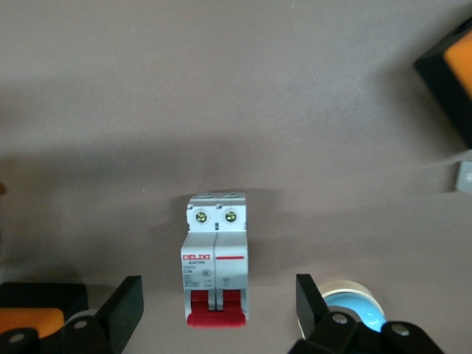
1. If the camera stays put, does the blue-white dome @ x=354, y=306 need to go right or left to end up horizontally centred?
Left
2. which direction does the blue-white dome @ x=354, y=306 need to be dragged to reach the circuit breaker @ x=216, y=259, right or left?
Left
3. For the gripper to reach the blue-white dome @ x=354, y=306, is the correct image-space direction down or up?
Down
